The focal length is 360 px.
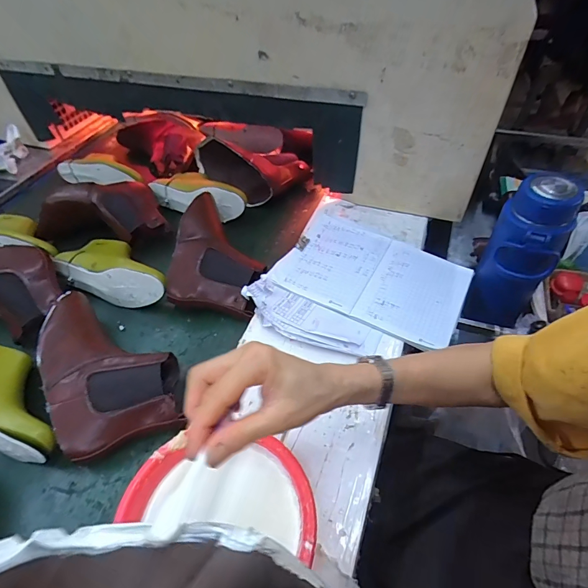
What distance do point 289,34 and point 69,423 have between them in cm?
69.8

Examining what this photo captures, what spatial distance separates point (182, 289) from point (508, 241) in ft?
1.728

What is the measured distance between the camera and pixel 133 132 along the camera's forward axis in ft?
3.333

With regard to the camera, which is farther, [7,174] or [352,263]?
[7,174]

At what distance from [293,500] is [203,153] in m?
0.778

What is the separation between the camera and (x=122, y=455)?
504mm

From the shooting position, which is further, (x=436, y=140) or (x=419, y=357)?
(x=436, y=140)

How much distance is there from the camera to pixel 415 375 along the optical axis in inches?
14.02

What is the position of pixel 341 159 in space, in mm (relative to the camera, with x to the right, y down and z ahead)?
(95, -270, 730)

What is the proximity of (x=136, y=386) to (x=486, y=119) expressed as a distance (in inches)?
26.49

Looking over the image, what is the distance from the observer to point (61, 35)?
0.764m

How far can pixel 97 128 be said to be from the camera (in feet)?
3.682

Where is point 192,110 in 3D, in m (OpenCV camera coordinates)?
(-0.218, -0.393, 0.779)

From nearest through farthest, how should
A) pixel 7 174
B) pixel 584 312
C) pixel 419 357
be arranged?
1. pixel 584 312
2. pixel 419 357
3. pixel 7 174

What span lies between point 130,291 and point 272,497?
0.428 meters

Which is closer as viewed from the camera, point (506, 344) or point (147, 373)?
point (506, 344)

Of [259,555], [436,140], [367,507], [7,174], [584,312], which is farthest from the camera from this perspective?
[7,174]

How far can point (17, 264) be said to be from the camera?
0.603 m

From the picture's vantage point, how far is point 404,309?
59.5 centimetres

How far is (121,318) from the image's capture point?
0.655 meters

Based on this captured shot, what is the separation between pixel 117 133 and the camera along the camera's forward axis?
1.053 metres

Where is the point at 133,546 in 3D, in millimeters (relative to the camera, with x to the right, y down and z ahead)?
(-99, 155, 223)

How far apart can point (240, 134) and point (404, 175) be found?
20.64 inches
